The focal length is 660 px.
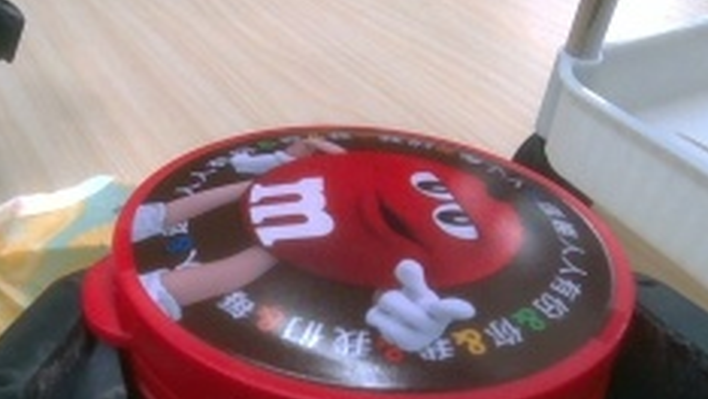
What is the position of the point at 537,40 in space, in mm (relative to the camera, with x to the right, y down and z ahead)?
(115, -100, 444)

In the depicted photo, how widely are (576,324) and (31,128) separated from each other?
31.2 cm

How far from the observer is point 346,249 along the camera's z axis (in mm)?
78

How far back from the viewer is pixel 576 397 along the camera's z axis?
68 mm

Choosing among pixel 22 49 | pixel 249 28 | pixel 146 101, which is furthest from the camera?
pixel 249 28

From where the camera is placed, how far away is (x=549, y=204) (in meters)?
0.093

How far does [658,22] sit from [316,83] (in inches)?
10.25

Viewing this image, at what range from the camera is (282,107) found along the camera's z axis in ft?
1.162

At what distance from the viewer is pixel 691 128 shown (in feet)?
1.001

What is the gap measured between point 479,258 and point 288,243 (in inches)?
0.89

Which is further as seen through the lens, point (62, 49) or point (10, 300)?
point (62, 49)

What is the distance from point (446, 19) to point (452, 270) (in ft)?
1.328

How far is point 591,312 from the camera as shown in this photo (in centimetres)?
7.5

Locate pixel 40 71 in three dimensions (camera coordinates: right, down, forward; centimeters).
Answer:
(-17.7, -7.3, 36.2)

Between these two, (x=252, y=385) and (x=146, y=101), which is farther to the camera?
(x=146, y=101)

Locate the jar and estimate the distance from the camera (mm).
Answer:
(361, 240), 80 mm

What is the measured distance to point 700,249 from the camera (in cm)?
21.8

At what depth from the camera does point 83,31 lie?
40.4 cm
